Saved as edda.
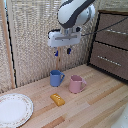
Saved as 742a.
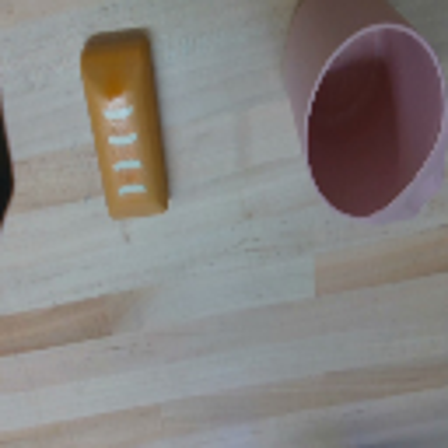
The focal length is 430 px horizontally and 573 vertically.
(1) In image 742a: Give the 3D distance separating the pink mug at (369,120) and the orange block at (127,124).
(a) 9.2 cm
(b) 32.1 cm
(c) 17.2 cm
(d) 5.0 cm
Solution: c
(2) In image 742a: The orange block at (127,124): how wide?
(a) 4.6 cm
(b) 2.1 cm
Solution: a
